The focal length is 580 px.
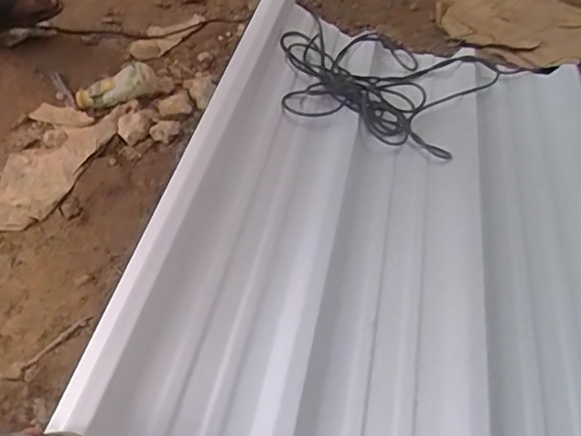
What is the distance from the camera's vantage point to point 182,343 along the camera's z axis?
0.987m

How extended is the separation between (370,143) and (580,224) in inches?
26.71

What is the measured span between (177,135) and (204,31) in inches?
16.16

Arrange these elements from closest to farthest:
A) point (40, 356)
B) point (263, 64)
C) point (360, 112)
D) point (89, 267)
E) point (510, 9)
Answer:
point (40, 356) → point (89, 267) → point (360, 112) → point (263, 64) → point (510, 9)

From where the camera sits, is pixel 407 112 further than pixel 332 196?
Yes

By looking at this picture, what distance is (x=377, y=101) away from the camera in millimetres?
1289

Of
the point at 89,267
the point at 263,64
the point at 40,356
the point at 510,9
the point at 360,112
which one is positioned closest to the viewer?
the point at 40,356

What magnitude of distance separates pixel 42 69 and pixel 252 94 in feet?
1.654

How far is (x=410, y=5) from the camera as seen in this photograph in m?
1.740

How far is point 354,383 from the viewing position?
92.9 cm

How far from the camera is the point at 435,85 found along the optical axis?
1.402 meters

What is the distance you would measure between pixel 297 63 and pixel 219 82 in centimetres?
21.7

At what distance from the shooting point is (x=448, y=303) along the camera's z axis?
903mm

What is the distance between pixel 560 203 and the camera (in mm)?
1596

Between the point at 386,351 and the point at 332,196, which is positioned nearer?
the point at 386,351

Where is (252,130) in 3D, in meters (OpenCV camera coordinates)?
(-0.089, -0.202, 1.338)

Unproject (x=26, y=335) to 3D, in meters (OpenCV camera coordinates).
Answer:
(-0.424, 0.189, 0.916)

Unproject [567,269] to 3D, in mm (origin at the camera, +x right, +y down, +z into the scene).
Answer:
(736, 136, 1564)

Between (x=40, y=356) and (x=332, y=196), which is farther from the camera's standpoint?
(x=332, y=196)

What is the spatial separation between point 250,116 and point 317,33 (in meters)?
0.268

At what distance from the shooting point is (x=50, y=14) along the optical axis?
142.7 cm

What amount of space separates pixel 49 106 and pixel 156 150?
28.1 cm

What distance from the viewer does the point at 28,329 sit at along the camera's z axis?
36.65 inches
